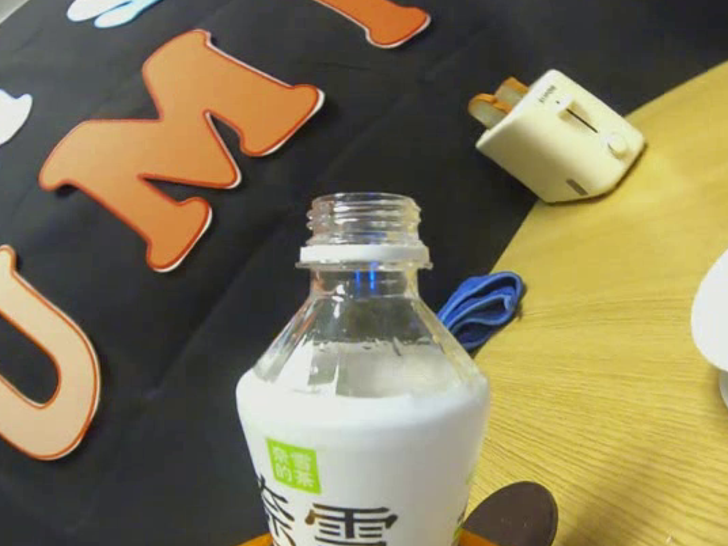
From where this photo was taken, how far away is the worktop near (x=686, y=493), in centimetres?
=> 13.4
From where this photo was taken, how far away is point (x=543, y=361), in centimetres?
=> 33.8
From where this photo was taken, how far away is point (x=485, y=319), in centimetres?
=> 46.7
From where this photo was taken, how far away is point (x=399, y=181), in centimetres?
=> 60.4
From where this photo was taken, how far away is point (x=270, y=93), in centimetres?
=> 56.1
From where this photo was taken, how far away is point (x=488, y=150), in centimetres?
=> 57.5
